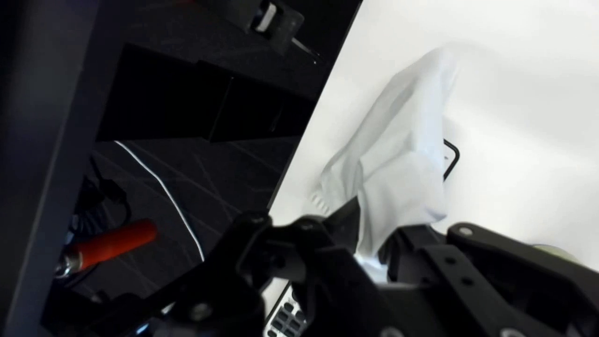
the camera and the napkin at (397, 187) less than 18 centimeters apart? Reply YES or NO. YES.
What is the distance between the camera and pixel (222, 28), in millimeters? ~1152 millimeters.
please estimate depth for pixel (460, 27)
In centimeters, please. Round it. ~23 centimeters.
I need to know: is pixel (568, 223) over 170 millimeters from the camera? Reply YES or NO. YES.
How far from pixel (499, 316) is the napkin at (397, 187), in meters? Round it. ~0.07 meters.
